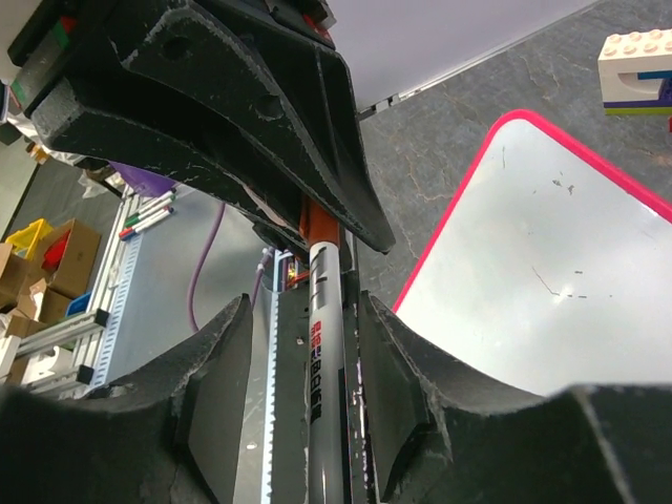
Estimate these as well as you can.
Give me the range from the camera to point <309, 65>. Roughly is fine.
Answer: 160 millimetres
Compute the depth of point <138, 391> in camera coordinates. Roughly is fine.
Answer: 70 millimetres
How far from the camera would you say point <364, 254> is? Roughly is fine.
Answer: 586 millimetres
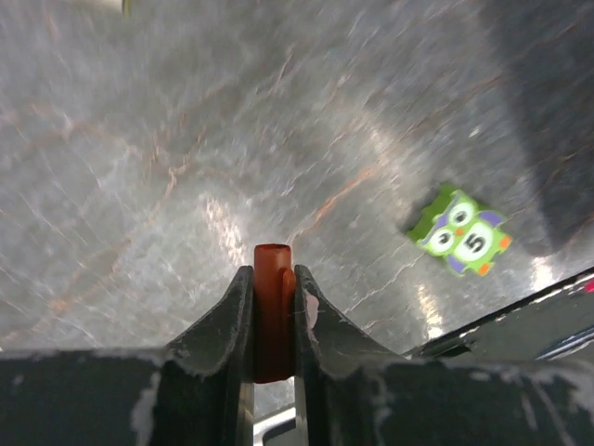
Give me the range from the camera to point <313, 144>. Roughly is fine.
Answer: 271 millimetres
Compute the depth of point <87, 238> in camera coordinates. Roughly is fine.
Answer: 260 millimetres
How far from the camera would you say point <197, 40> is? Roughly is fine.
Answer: 235 millimetres
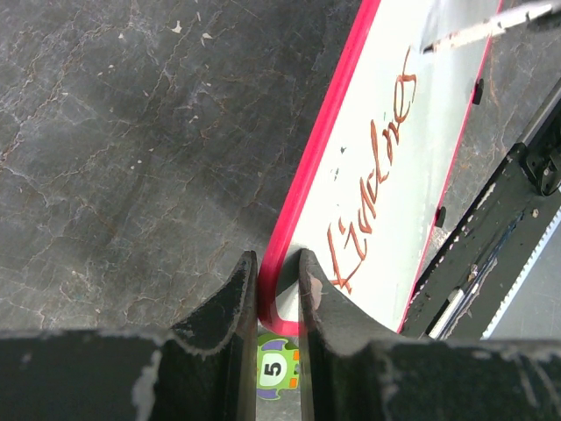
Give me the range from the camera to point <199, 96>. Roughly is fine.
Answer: 326 millimetres
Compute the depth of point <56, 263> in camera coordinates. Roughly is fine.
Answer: 284 millimetres
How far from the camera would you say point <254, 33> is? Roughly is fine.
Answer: 346 millimetres
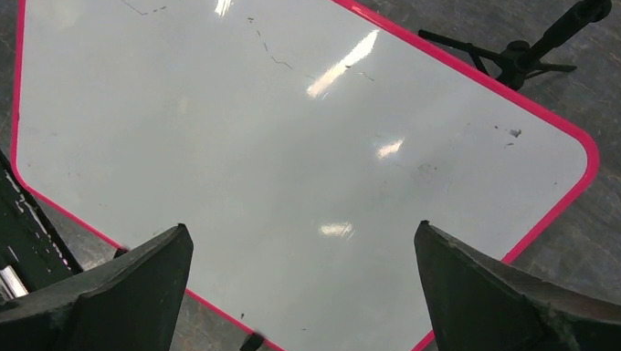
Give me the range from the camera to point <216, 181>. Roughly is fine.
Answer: 317 millimetres
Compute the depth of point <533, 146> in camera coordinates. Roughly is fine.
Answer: 241 millimetres
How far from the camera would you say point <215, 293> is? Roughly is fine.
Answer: 368 millimetres
